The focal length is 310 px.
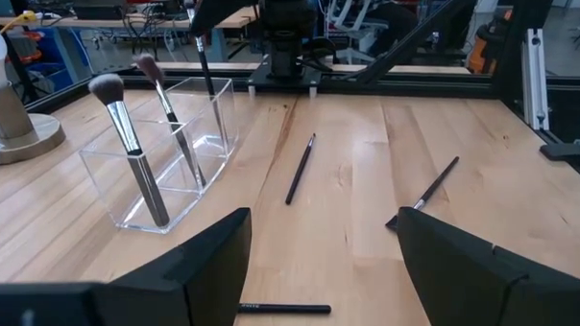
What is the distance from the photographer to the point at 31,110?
47.9 centimetres

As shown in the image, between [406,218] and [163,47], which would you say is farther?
[163,47]

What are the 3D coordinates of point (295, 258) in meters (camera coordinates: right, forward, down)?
(0.004, 0.242, 0.075)

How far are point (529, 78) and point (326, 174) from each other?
1.108 ft

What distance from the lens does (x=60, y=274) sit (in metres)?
0.24

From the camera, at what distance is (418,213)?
0.10 m

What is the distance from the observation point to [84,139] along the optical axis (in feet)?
1.41

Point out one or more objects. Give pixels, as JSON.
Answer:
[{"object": "grey-tipped brush", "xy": [108, 88]}]

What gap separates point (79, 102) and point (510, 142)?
0.67m

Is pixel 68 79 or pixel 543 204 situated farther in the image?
pixel 68 79

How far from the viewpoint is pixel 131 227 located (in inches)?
10.95

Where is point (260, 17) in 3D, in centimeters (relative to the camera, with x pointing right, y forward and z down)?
(-4.4, 48.1, -22.3)

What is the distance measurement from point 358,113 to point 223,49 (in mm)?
1812

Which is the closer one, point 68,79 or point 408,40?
point 408,40

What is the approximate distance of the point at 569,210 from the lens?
10.79 inches

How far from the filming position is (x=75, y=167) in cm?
37.0

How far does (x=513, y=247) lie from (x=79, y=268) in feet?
1.13

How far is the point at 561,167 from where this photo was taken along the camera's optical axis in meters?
0.33
